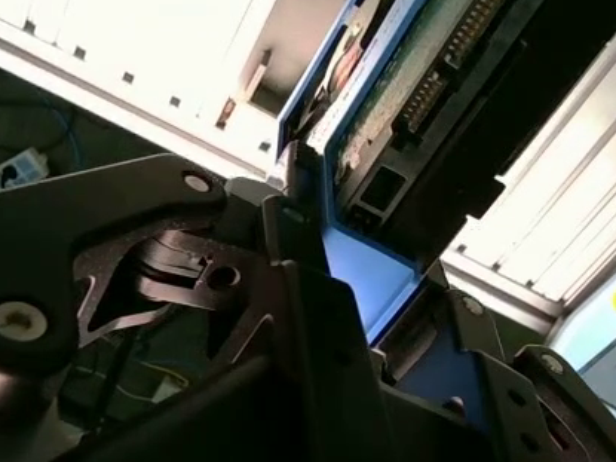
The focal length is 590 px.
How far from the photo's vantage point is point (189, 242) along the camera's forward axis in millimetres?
106

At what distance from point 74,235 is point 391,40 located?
0.319 feet

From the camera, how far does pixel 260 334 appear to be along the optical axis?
94mm

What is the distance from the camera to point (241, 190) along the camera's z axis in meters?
0.13

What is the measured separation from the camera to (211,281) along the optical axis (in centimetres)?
11.3

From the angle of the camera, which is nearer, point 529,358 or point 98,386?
point 529,358

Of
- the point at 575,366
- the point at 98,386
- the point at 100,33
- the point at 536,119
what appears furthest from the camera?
the point at 98,386

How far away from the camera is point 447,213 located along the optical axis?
0.13 m

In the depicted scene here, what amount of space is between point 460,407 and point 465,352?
1.2 cm

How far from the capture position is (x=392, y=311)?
138 millimetres

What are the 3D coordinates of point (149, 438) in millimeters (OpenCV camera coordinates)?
(-18, 24, 67)

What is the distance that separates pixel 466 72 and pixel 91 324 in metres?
0.09

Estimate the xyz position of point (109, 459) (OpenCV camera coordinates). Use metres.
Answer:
(-0.021, 0.025, 0.062)

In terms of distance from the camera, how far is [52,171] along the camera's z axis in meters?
1.39

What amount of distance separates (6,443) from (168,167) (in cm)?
5.8

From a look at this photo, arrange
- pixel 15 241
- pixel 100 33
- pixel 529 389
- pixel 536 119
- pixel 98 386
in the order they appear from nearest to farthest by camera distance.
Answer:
1. pixel 15 241
2. pixel 529 389
3. pixel 536 119
4. pixel 100 33
5. pixel 98 386

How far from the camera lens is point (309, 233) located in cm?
11.4

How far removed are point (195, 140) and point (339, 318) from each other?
0.42 m

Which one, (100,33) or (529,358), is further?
(100,33)

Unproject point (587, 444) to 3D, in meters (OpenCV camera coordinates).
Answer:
(0.052, 0.040, 0.108)

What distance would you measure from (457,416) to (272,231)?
4.6 centimetres

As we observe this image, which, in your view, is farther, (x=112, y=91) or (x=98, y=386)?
(x=98, y=386)

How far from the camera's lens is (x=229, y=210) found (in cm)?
11.8
